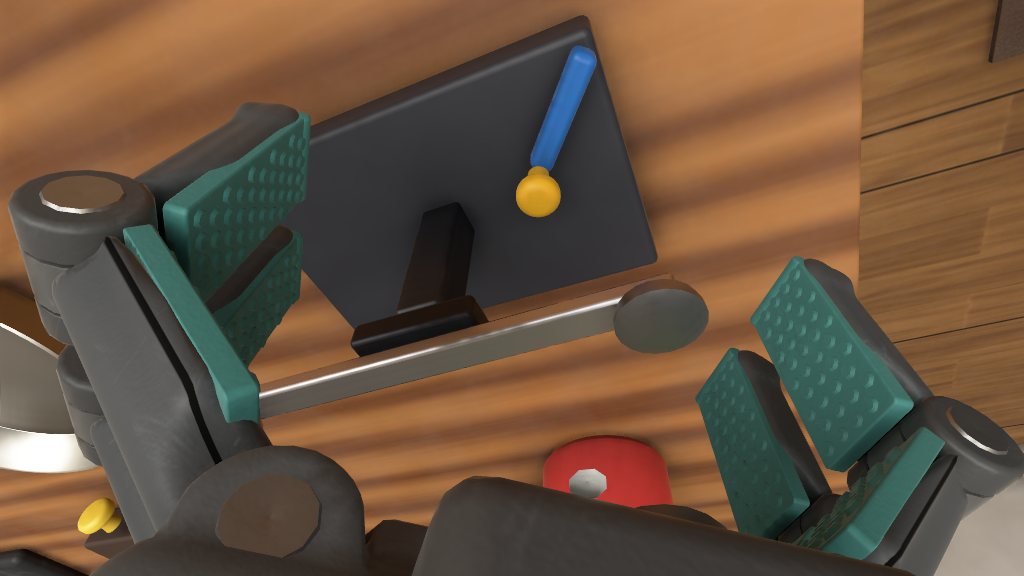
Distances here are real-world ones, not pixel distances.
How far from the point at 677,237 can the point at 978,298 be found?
1.466 m

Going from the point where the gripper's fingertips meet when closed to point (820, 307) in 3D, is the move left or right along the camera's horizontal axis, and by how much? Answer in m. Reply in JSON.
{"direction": "right", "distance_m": 0.060}

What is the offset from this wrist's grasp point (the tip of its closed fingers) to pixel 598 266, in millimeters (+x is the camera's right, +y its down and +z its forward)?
(35, -7, 114)

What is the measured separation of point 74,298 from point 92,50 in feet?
0.659

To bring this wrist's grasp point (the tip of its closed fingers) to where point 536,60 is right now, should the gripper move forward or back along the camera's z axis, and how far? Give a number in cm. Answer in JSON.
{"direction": "forward", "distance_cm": 5.2}

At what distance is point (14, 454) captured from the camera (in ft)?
1.274

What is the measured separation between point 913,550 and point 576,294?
0.221 meters

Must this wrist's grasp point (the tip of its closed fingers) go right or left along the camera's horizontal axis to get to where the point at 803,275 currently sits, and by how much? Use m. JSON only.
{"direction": "right", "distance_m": 0.061}

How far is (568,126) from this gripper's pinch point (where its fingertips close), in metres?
0.081

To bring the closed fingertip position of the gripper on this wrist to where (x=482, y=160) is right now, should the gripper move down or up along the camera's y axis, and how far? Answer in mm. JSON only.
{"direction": "up", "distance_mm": 47}

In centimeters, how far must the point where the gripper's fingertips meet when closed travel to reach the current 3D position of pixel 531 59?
9.2

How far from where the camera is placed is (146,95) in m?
0.222

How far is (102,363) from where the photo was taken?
0.204 feet

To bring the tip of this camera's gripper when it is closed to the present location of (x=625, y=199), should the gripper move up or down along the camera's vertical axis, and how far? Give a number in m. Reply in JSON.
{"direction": "up", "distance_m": 0.034}

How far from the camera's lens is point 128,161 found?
9.58 inches

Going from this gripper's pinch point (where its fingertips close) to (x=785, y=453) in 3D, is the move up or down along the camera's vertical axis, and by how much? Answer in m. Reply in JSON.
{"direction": "down", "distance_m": 0.039}

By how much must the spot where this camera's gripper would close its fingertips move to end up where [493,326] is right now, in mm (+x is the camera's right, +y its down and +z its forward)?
(-11, 15, 32)

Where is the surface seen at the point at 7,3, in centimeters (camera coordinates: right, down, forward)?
(-18.5, -10.4, 20.0)

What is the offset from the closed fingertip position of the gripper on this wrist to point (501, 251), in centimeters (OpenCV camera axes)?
(-1.0, -1.4, 11.1)

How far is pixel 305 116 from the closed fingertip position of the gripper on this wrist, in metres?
0.062
